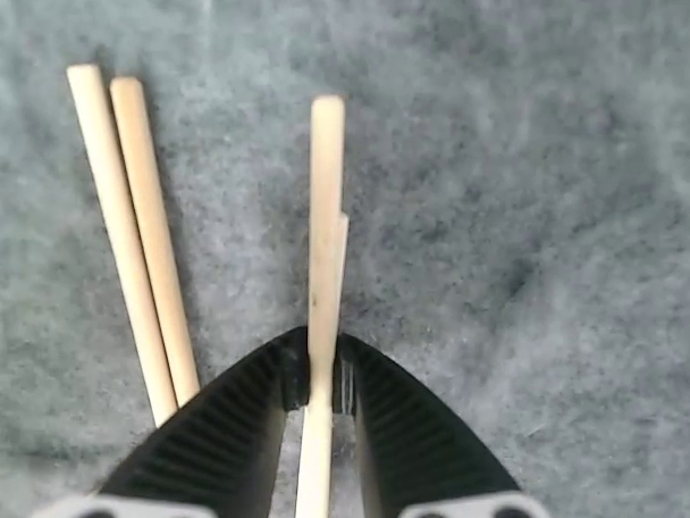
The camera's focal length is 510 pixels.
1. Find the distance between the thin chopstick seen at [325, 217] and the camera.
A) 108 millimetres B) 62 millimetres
A)
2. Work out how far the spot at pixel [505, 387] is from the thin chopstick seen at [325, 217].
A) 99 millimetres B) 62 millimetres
B)
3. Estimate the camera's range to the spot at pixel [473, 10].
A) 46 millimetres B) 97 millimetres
B)
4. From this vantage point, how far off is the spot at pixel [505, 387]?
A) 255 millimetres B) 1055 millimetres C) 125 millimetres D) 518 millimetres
C)
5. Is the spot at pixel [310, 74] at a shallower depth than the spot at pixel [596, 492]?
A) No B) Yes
B)
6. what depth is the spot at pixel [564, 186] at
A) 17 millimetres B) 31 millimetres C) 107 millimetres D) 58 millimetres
C)
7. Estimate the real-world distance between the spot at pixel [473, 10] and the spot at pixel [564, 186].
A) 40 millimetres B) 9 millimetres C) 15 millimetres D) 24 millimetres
A)
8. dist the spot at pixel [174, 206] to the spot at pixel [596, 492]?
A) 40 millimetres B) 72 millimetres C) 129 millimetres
C)
